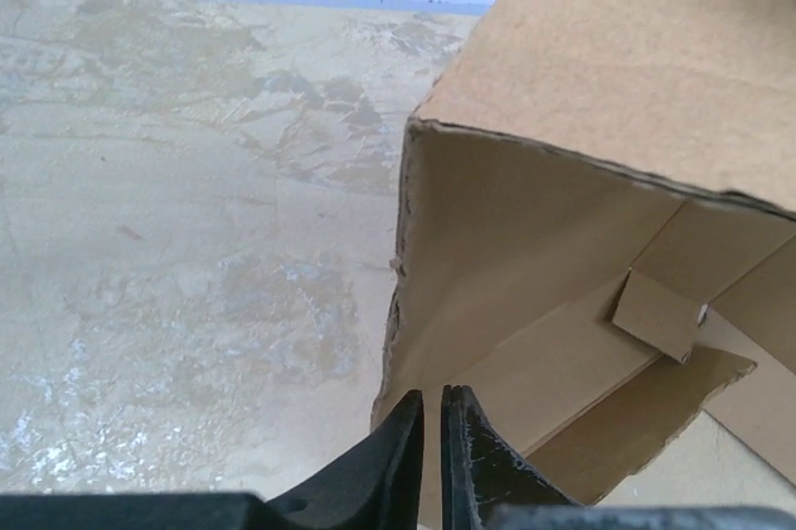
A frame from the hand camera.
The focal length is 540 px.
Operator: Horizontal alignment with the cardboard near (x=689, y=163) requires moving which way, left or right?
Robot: Right.
